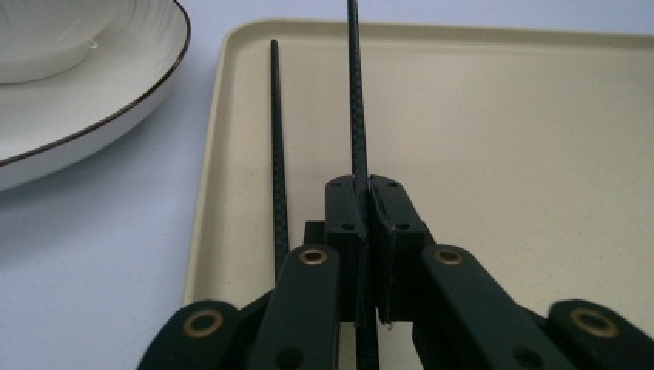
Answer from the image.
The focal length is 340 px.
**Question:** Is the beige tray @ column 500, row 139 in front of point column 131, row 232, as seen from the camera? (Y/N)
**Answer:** N

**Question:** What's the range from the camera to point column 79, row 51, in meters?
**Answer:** 0.160 meters

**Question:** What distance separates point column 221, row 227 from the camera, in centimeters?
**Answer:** 12.3 centimeters

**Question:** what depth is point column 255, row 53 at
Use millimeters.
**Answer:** 205 millimeters

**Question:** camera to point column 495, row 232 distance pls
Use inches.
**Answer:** 5.3 inches

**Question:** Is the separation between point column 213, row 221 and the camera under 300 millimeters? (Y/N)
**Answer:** Y

